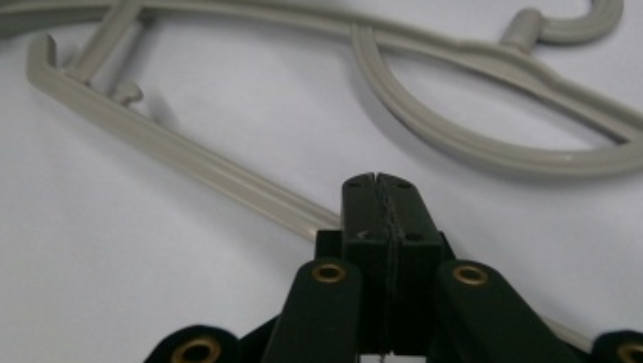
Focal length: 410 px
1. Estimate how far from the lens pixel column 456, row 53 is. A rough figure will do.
0.17 m.
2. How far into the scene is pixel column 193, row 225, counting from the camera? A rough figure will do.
0.15 m.
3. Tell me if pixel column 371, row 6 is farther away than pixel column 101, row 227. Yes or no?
Yes.
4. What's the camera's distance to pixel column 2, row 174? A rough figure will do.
0.17 m.
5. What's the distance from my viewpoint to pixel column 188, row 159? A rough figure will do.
0.15 m.
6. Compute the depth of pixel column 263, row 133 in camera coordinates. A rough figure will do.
0.16 m.
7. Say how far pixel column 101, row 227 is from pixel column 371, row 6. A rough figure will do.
0.15 m.
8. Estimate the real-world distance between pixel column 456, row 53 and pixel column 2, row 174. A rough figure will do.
0.19 m.
